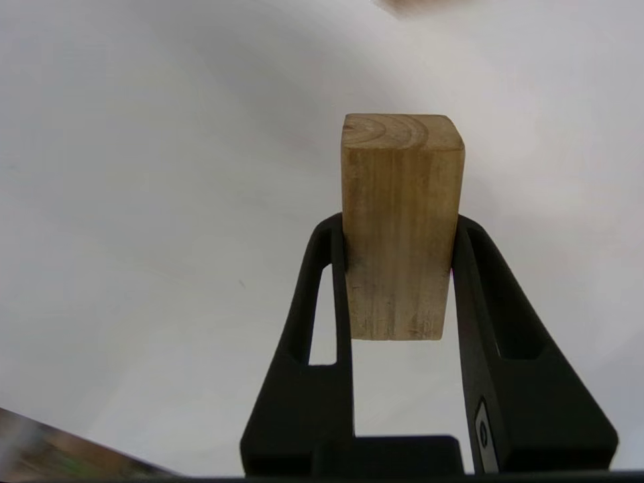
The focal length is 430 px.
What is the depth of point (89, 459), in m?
0.290
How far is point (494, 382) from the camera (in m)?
0.073
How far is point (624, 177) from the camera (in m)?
0.227
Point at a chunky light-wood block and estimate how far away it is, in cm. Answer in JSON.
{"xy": [404, 148], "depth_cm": 10.0}
